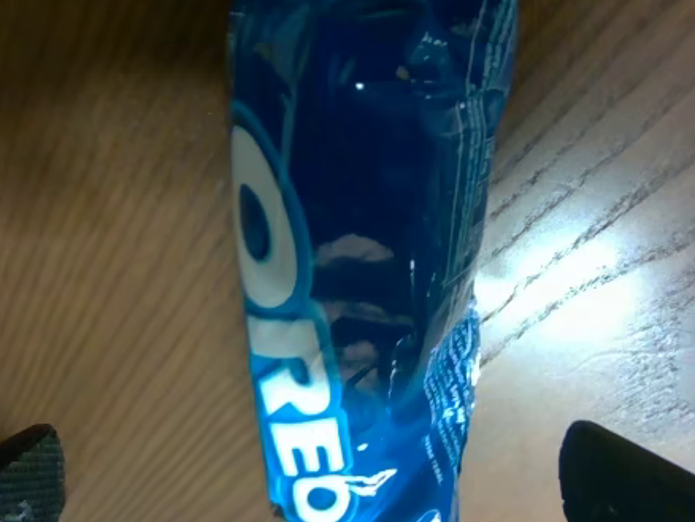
Input: Which ways, and how much each, should the gripper shift so its fingertips land on the blue Oreo pack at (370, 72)?
Output: You'd move 8 millimeters to the right, 68 millimeters up and 4 millimeters back.
